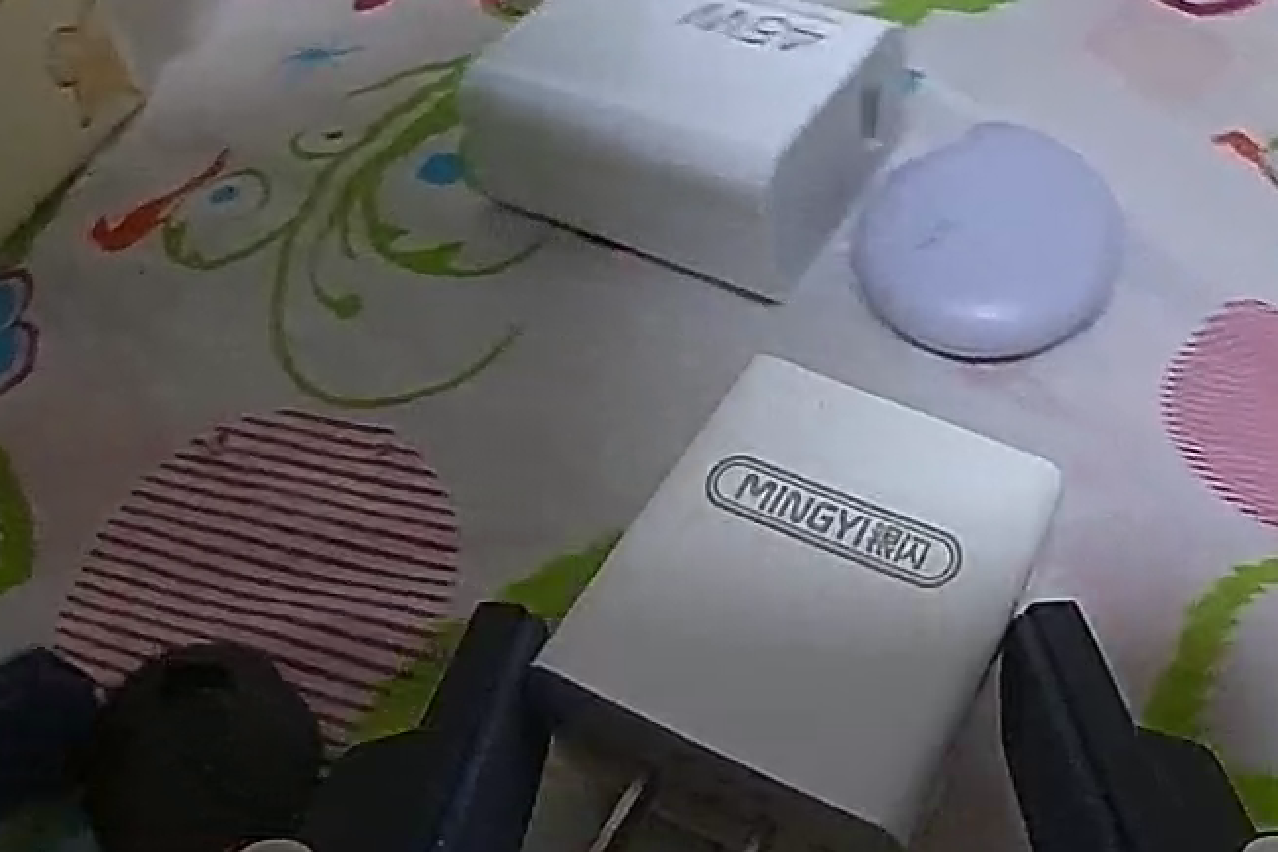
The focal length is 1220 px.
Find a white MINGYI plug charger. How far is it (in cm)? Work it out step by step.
Pixel: (818, 607)
Edges: (589, 580), (950, 744)
Span in pixels = √((950 - 589)² + (744 - 580)²) = 397 px
True span ≈ 3.8 cm
Distance from the camera = focal length × true span / span in pixels = 1220 × 3.8 / 397 = 11.7 cm
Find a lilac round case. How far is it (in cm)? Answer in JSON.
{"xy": [995, 243], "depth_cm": 17.2}
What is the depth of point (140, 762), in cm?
11.9
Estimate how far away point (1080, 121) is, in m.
0.205
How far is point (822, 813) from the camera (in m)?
0.101
